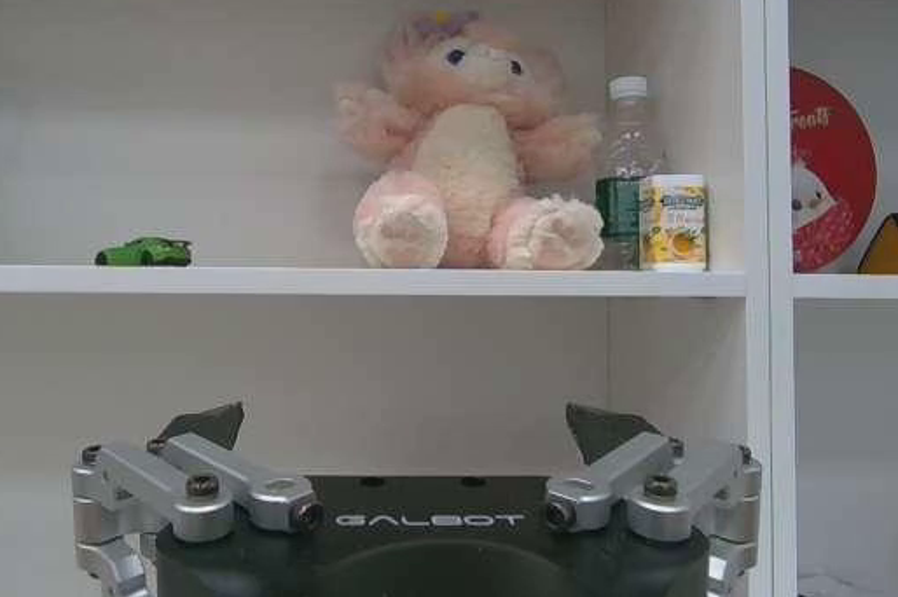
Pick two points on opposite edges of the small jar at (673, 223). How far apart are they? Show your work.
True size ≈ 4.9 cm
Opposite edges: (640, 223), (704, 223)
Apparent size = 704 - 640 = 64 px
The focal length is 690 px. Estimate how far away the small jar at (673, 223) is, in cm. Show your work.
Distance from the camera = focal length · true size / apparent size = 690 · 4.9 / 64 = 52.8 cm
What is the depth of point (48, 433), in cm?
68.1
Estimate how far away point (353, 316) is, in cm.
71.3
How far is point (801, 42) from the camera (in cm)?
77.1
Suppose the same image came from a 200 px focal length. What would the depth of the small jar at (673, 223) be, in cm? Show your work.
Distance from the camera = focal length · true size / apparent size = 200 · 4.9 / 64 = 15.3 cm
